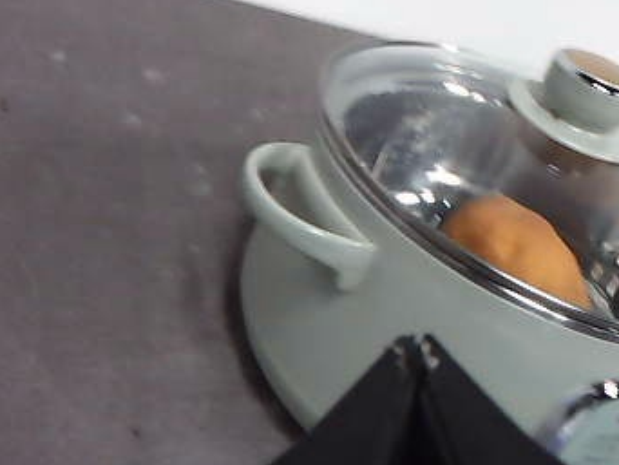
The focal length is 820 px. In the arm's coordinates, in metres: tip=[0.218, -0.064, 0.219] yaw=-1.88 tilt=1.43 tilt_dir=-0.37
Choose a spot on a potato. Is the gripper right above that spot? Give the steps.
Potato: at (511, 243)
Where the gripper would land: below the picture
Offset right in the picture ≈ 0.092 m
Offset up in the picture ≈ 0.235 m
Picture right, in the arm's axes = (cos(yaw), sin(yaw)) = (cos(-1.88), sin(-1.88)) = (-0.304, -0.953)
Picture up, in the arm's axes = (-sin(yaw), cos(yaw)) = (0.953, -0.304)
Move = offset right * picture right + offset up * picture up = 0.092 * (-0.304, -0.953) + 0.235 * (0.953, -0.304) = (0.196, -0.159) m
Target = tip + move = (0.218, -0.064) + (0.196, -0.159) = (0.414, -0.223) m
Length of the move = sqrt(0.196^2 + (-0.159)^2) = 0.252 m
Lined up (within 0.02 m)? 0.252 >= 0.02, so no
